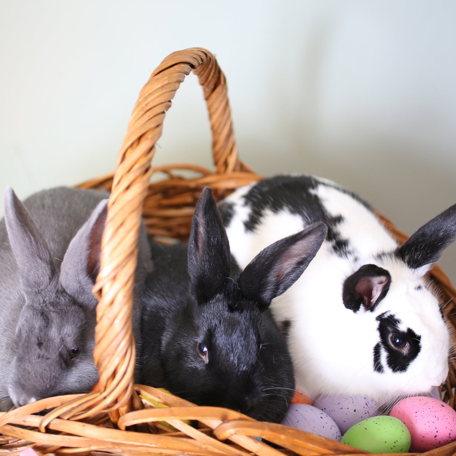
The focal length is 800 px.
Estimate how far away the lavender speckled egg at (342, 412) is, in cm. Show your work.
Edges: (313, 405), (377, 405)
Real size ≈ 5.9 cm
Apparent size = 377 - 313 = 64 px
Depth = focal length * real size / apparent size = 800 * 5.9 / 64 = 73.8 cm
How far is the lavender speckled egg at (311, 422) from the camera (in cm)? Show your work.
Edges: (284, 418), (341, 435)
Real size ≈ 5.3 cm
Apparent size = sqrt((341 - 284)^2 + (435 - 418)^2) = 59 px
Depth = focal length * real size / apparent size = 800 * 5.3 / 59 = 71.9 cm
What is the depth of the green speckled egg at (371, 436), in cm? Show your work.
Edges: (340, 440), (411, 440)
Real size ≈ 5.8 cm
Apparent size = 411 - 340 = 71 px
Depth = focal length * real size / apparent size = 800 * 5.8 / 71 = 65.4 cm
